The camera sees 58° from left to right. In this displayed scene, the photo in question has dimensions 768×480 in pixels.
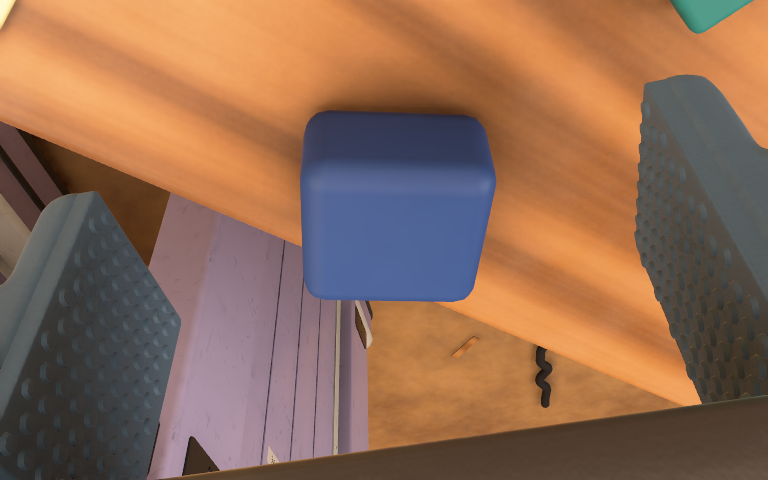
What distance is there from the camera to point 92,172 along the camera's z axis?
1272mm

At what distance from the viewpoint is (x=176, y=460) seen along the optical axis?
476 millimetres

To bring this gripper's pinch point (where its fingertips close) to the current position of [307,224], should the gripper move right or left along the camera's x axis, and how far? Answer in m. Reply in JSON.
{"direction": "left", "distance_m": 0.023}

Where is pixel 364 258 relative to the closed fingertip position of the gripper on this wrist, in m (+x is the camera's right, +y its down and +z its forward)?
(-0.006, 0.010, 0.093)

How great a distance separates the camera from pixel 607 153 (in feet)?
0.805

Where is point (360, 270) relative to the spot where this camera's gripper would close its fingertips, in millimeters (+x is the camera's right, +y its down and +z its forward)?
(-7, 14, 97)

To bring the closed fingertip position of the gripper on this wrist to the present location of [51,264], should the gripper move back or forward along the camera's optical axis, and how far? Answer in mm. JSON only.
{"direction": "back", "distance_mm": 20}

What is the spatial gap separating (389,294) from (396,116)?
60 millimetres

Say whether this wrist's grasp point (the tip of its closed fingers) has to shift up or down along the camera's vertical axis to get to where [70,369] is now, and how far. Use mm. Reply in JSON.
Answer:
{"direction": "down", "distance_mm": 24}

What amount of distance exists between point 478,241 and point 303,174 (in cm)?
6.0

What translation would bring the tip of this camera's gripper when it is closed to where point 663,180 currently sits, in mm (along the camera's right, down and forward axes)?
(45, -5, -20)

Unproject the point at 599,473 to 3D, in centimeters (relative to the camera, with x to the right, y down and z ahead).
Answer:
(1.9, 2.1, 6.1)

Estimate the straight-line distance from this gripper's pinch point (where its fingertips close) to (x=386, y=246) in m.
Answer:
0.090

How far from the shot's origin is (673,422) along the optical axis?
0.063 meters

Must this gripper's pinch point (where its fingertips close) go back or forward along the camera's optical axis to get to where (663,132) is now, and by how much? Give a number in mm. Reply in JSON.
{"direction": "back", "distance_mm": 25}

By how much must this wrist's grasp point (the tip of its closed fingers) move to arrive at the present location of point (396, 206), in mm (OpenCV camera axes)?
(4, -6, 78)

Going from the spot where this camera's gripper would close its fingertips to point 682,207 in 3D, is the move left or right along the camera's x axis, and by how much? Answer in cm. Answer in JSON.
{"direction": "right", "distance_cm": 4.5}

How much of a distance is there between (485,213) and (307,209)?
0.055 meters

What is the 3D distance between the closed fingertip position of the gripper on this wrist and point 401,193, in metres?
0.076

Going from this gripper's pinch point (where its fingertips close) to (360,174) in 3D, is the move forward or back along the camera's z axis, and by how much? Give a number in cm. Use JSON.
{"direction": "forward", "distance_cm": 7.3}
